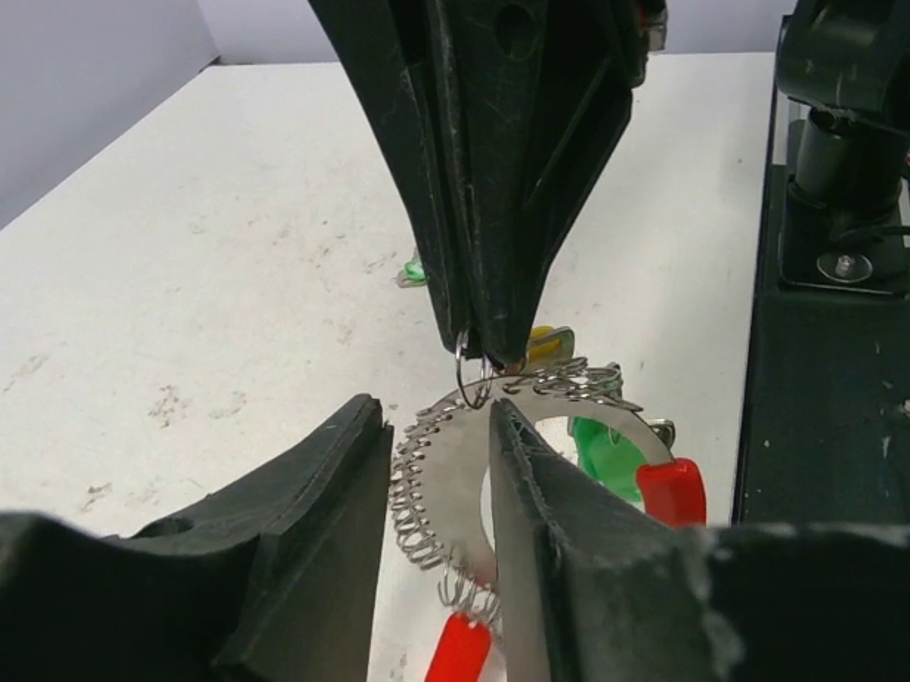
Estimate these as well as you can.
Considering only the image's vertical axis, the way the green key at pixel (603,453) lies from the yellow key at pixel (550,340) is down.
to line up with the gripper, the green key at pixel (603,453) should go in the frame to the left.
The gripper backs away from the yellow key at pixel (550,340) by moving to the left.
